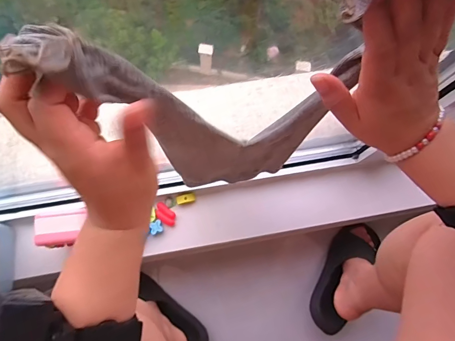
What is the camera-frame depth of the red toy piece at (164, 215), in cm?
70.7
